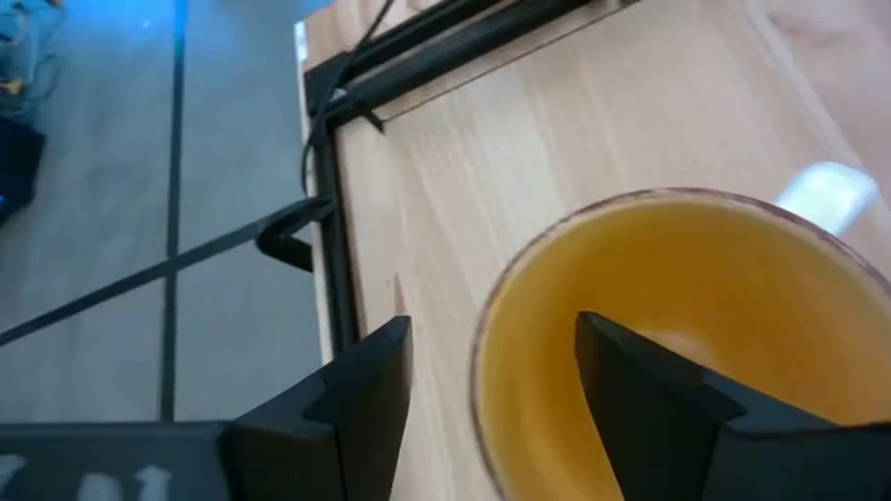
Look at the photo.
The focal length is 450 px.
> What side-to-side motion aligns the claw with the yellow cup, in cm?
right: 5.5 centimetres
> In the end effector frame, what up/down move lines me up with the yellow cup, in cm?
up: 1.3 centimetres
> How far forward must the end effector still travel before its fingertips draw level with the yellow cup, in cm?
about 1.1 centimetres
